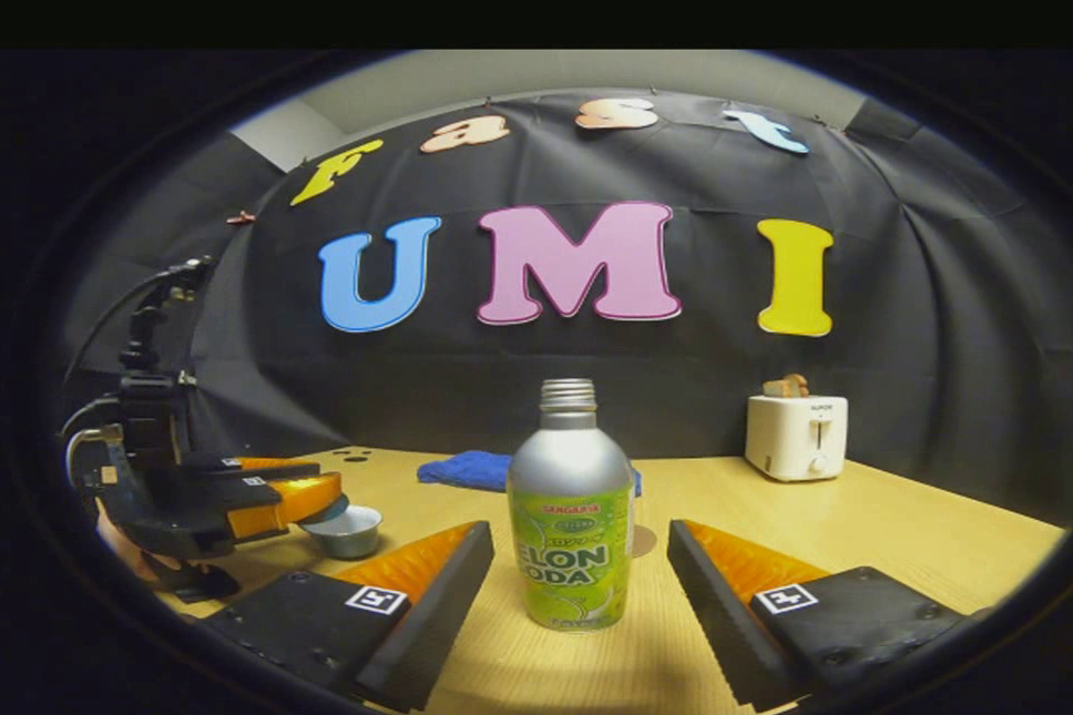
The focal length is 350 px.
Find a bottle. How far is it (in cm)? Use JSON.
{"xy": [571, 484], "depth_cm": 16.0}
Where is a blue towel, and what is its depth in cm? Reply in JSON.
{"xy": [472, 470], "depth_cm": 53.6}
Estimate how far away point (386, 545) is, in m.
0.288
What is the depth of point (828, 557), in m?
0.236
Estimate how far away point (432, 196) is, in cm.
57.8
